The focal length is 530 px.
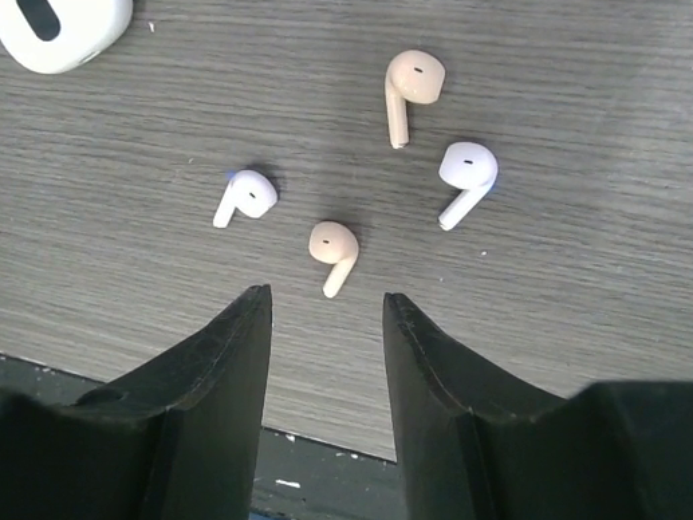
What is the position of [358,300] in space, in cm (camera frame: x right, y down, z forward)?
(0.5, 1.6, 20.7)

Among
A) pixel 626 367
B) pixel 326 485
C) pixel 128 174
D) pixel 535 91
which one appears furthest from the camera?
pixel 326 485

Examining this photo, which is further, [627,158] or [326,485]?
[326,485]

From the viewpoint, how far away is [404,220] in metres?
0.189

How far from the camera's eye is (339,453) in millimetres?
242

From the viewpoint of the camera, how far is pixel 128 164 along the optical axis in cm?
21.0

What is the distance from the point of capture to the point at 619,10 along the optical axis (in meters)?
0.147

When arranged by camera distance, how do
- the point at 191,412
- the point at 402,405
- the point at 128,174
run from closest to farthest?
the point at 191,412 → the point at 402,405 → the point at 128,174

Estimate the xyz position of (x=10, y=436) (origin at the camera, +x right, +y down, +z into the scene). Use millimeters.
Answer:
(-23, 12, 36)

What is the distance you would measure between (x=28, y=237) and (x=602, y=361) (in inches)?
9.84

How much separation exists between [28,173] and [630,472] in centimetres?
25.3

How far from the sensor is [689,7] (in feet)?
0.469

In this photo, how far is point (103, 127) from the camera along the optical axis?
0.674 ft

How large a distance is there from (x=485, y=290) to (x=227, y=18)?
0.433 ft

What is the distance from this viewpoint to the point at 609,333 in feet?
0.612

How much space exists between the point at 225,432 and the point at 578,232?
13.5 centimetres

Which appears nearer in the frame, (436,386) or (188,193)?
(436,386)

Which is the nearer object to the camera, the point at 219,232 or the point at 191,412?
the point at 191,412

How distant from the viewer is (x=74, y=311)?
25.1 centimetres

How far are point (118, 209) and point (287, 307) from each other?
83mm

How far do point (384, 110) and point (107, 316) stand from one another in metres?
0.164

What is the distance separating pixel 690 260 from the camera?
17.0cm

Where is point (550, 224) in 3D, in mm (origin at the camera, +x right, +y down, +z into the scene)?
(68, -12, 176)
